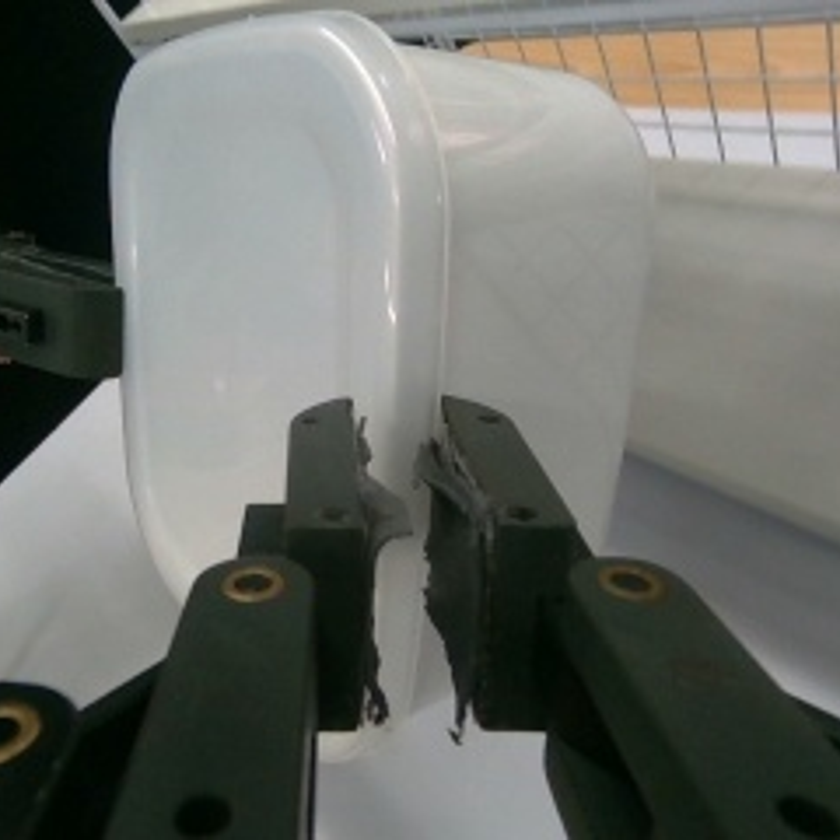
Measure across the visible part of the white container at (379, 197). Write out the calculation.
Real size ≈ 12.5 cm
Edges: (127, 367), (631, 367)
Size in the image = 631 - 127 = 504 px
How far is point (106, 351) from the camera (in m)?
0.193
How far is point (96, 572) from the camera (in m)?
0.439
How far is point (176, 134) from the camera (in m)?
0.168
